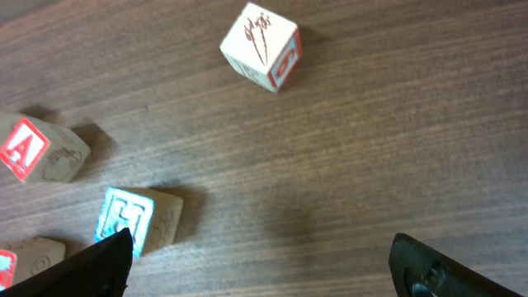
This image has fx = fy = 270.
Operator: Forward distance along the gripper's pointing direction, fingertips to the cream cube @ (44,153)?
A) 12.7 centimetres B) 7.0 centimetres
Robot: B
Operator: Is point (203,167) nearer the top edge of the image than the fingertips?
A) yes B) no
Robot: A
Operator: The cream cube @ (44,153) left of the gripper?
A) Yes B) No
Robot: A
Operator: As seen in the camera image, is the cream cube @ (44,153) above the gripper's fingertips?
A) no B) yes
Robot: B
